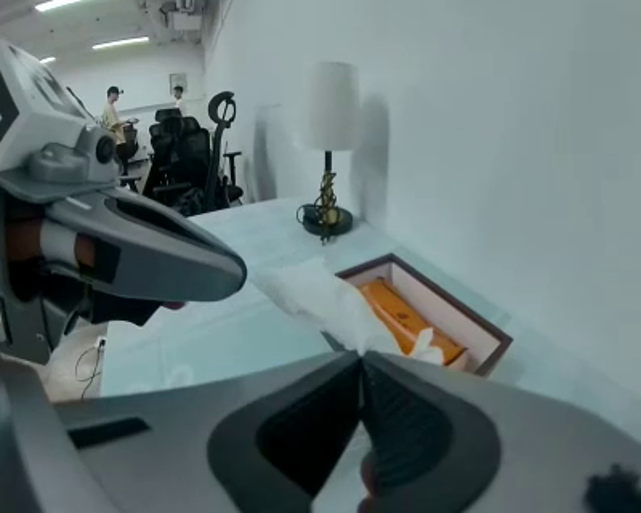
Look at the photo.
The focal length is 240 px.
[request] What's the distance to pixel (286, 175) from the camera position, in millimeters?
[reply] 1106
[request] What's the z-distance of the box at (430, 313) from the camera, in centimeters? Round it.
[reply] 30
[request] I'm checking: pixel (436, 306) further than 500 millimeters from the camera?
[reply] No.
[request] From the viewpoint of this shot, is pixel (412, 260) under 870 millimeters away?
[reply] Yes.
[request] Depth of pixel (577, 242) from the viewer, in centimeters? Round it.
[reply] 22
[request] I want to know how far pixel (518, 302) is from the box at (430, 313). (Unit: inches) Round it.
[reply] 7
